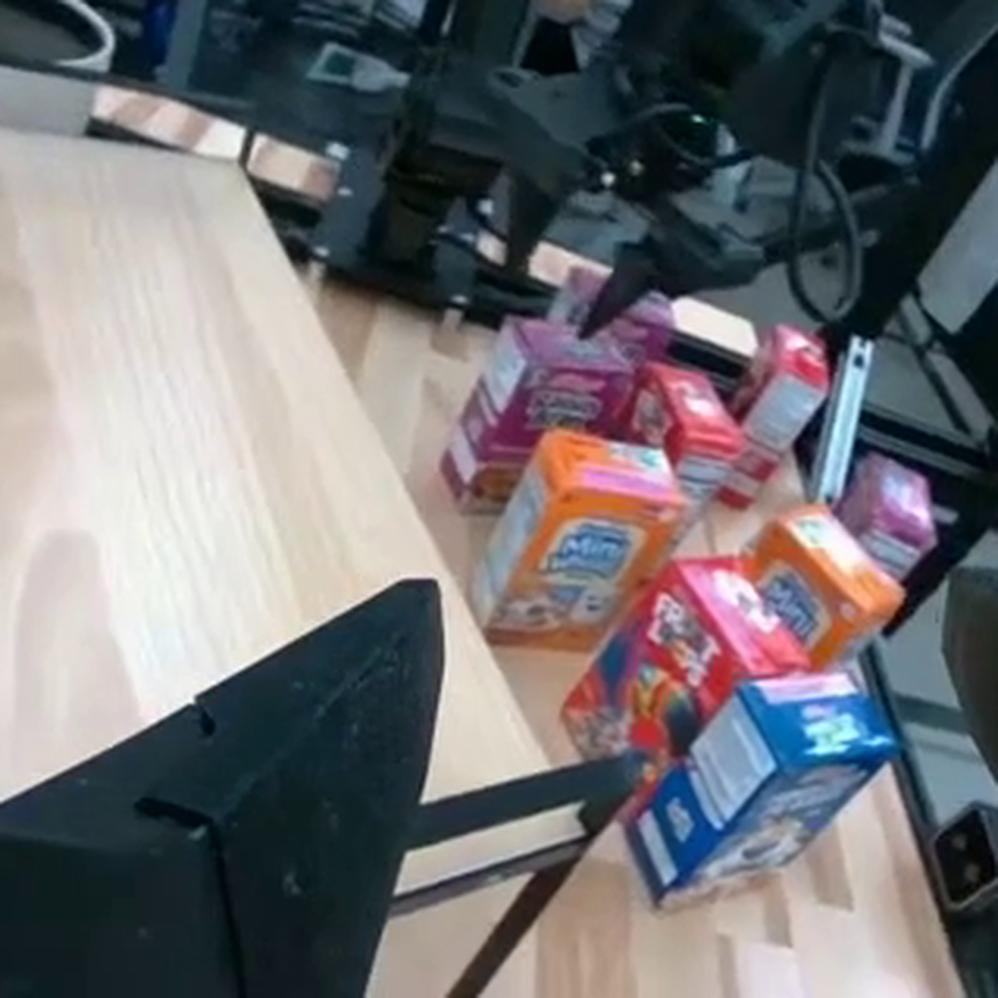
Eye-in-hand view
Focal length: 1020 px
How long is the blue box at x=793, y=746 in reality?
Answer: roughly 138 millimeters
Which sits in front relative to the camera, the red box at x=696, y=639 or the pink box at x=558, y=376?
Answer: the red box
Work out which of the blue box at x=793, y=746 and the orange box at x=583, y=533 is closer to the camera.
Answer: the blue box
